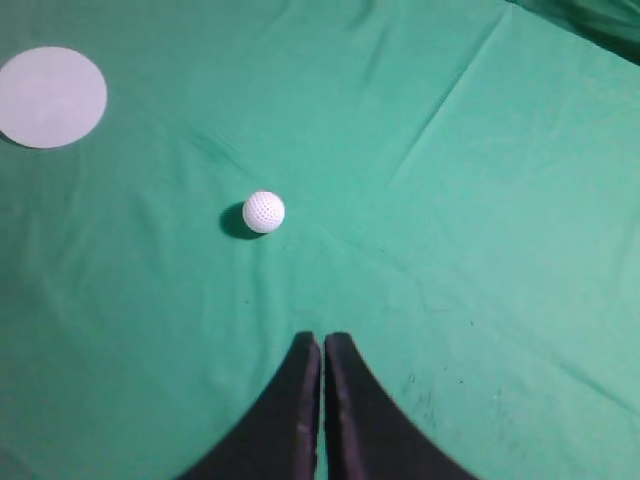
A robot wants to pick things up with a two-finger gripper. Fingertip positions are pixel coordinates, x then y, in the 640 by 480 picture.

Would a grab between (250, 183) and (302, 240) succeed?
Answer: Yes

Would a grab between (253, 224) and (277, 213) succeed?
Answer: No

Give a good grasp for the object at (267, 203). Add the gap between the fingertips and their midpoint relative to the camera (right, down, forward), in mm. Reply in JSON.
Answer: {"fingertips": [[235, 227], [295, 210]], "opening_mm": 61, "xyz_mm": [-56, -3, 485]}

